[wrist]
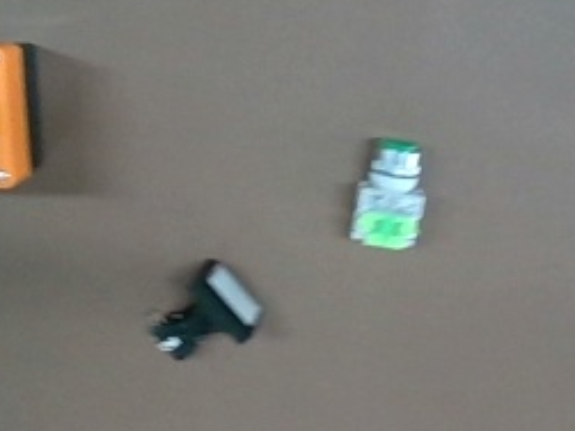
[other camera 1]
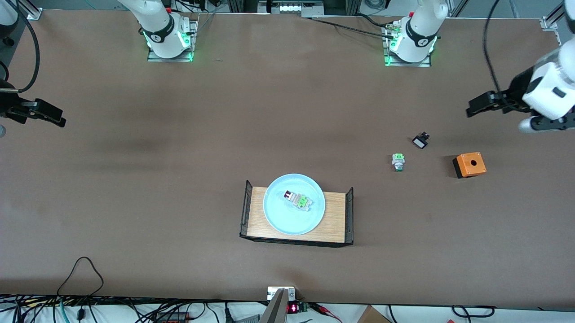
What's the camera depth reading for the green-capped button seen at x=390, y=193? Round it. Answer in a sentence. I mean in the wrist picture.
From the lens, the green-capped button seen at x=390, y=193 is about 0.54 meters away.
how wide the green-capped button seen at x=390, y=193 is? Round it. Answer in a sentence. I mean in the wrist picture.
The green-capped button seen at x=390, y=193 is approximately 0.04 meters in width.
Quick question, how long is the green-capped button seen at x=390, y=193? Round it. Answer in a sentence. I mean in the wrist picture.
At full length, the green-capped button seen at x=390, y=193 measures close to 0.07 meters.
